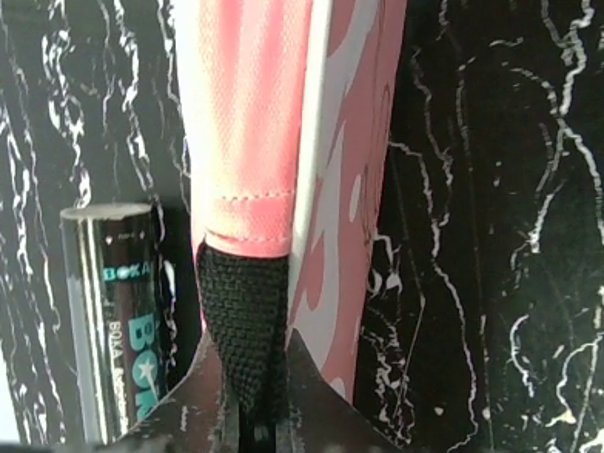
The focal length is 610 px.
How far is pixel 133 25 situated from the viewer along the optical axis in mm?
441

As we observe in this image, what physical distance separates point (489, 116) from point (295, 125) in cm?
21.2

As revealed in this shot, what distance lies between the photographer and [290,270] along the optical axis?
0.10 meters

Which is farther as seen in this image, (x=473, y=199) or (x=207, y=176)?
(x=473, y=199)

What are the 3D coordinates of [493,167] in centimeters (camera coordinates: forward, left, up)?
(28.8, -8.9, 2.7)

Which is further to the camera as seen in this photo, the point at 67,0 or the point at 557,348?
the point at 67,0

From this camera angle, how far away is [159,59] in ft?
1.40

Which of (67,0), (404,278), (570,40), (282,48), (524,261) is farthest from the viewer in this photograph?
(67,0)

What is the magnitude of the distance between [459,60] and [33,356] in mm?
544

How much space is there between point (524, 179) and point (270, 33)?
214 mm

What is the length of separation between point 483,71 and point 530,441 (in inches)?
7.02

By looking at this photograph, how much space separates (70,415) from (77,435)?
22mm

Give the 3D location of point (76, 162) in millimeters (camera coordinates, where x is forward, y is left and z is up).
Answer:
(516, 196, 55)

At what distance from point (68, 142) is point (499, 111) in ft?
1.23

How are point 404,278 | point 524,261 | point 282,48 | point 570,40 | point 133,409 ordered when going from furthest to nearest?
1. point 133,409
2. point 404,278
3. point 524,261
4. point 570,40
5. point 282,48

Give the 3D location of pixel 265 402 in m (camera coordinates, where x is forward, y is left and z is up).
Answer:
(0.100, 0.006, -0.030)

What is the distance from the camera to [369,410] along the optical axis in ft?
1.16

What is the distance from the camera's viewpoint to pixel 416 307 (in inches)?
12.77

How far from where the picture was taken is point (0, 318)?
669 millimetres

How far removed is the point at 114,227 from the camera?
0.41 m

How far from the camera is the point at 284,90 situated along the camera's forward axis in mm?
95

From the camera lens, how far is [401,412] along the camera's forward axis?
13.34 inches

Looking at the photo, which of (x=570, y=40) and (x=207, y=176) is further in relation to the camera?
(x=570, y=40)
